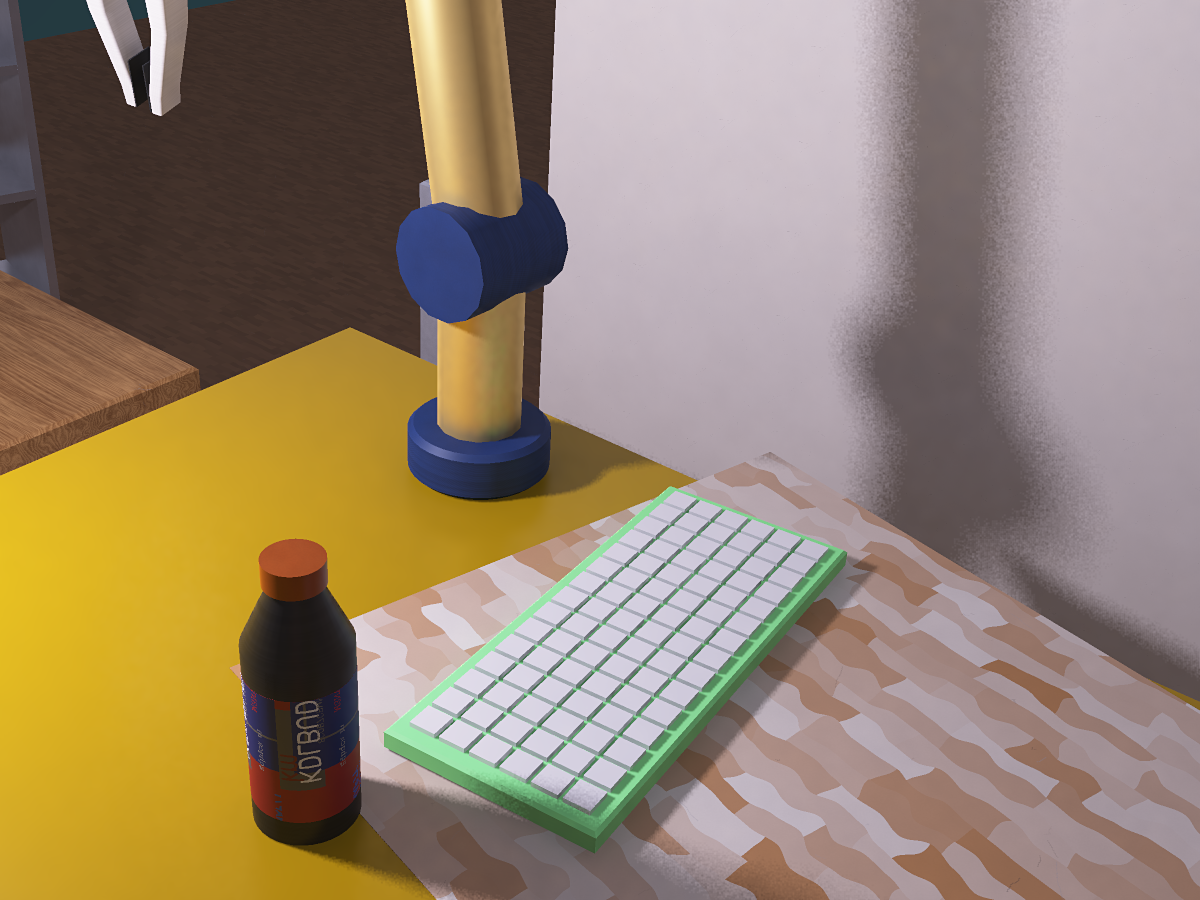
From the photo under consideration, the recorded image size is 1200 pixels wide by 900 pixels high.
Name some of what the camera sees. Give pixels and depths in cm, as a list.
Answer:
- keyboard (618, 665): 80.8 cm

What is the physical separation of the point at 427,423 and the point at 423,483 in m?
0.041

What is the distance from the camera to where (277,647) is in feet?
2.128

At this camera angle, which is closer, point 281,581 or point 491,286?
point 281,581

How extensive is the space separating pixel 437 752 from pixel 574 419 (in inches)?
28.76

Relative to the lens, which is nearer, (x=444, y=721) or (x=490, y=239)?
(x=444, y=721)

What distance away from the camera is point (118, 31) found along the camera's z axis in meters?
1.058

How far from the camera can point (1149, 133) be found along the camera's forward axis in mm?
998

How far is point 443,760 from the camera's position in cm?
74.1

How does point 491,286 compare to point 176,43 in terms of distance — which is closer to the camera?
point 491,286

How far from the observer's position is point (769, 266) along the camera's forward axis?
1.234 metres

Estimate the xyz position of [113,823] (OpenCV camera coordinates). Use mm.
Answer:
(-236, 181, 709)

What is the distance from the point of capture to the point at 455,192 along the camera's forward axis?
35.10 inches

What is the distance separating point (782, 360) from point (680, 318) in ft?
0.356

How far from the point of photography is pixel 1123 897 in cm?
70.5

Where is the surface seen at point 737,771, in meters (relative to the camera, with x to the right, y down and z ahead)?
(0.072, 0.168, 0.765)

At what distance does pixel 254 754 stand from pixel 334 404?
433mm

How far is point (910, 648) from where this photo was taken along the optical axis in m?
0.864
